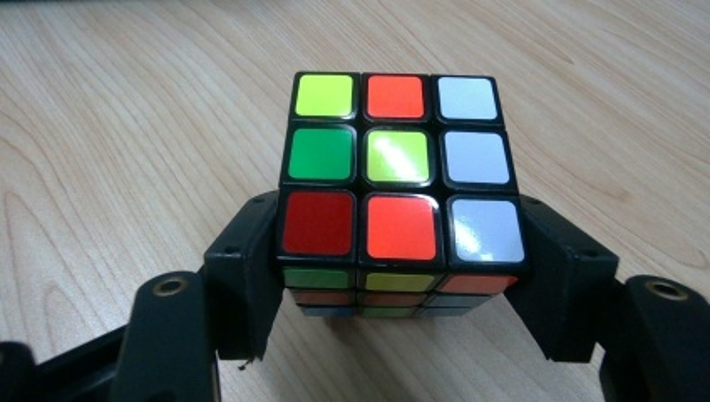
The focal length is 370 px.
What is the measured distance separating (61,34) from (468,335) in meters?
0.254

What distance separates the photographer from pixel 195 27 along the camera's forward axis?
0.208 metres

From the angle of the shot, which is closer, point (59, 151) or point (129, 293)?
point (129, 293)

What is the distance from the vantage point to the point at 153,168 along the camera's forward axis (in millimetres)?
162

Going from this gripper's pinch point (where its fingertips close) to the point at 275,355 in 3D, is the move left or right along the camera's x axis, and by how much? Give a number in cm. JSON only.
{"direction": "left", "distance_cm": 3.7}

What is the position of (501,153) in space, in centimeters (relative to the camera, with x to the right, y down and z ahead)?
(3.2, -1.0, 7.8)

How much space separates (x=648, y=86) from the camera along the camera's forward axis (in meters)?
0.217

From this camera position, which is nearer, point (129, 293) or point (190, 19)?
point (129, 293)

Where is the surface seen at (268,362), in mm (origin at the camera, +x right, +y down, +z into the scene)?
(-30, 58, 129)

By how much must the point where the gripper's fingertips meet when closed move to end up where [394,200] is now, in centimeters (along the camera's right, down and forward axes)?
(-0.1, -0.7, -4.0)

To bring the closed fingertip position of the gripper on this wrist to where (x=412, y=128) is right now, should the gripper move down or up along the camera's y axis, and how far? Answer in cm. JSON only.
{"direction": "up", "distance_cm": 2.2}

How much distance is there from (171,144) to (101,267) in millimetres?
61

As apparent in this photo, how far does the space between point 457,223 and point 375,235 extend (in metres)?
0.016

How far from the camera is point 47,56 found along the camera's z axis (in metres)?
0.188

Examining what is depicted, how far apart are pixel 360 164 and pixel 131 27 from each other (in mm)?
201

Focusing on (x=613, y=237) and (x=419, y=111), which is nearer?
(x=419, y=111)

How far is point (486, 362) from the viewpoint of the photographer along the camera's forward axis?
0.135 m

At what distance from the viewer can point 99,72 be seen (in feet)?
0.610

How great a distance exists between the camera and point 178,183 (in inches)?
6.28

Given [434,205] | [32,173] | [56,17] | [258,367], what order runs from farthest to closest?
[56,17], [32,173], [258,367], [434,205]

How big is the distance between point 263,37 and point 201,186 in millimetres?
101

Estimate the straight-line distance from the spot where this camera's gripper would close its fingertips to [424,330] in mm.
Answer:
53

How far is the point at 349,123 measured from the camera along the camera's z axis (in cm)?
8.0

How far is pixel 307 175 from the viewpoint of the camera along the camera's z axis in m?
0.075

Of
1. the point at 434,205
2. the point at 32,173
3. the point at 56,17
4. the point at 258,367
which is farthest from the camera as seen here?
the point at 56,17

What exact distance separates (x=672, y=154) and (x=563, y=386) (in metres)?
0.143

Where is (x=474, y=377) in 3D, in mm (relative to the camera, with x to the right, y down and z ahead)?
(44, 65, 132)
